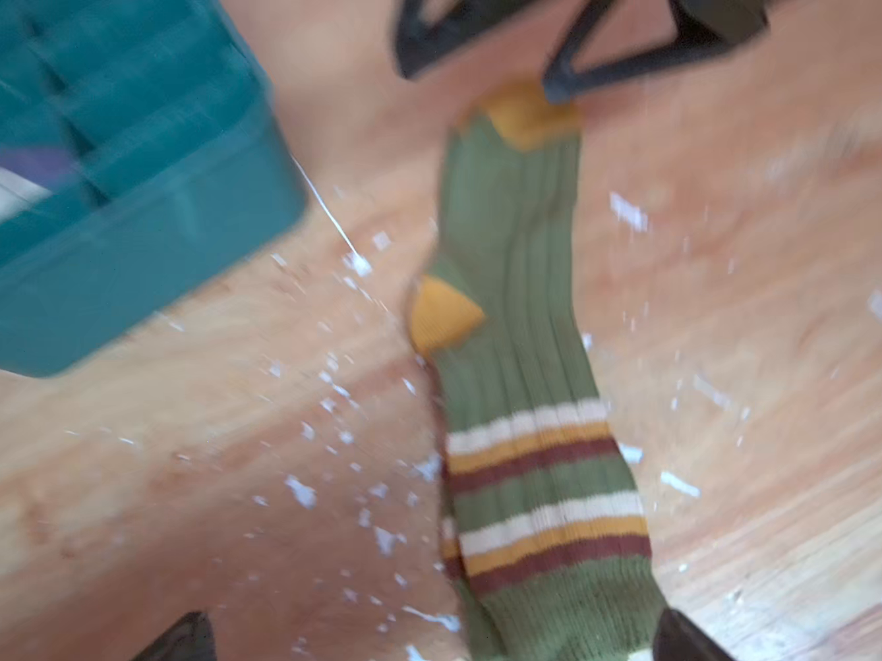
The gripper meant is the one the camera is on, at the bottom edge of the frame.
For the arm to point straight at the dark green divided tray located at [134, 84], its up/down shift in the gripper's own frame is one hundred twenty-one millimetres up.
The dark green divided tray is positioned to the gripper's left.
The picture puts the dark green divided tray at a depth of two hundred ninety-two millimetres.
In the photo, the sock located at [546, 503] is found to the right of the gripper.
